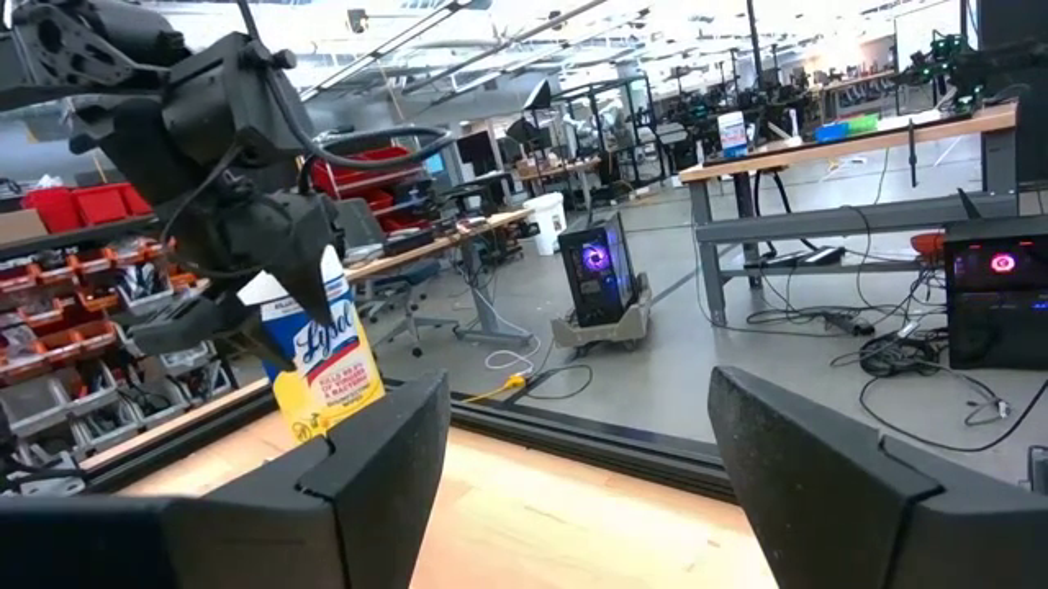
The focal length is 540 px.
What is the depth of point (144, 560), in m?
0.04
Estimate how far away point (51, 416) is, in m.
1.75
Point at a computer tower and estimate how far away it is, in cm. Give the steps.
Position in the image: (595, 251)
Endpoints: (589, 227), (611, 323)
Span in the image = sqrt((611 - 589)^2 + (323 - 227)^2) = 98 px
Actual span ≈ 47.9 cm
Depth = focal length * actual span / span in the image = 540 * 47.9 / 98 = 263.9 cm
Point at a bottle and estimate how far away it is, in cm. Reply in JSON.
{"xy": [333, 383], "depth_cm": 52.6}
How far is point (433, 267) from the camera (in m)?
3.93
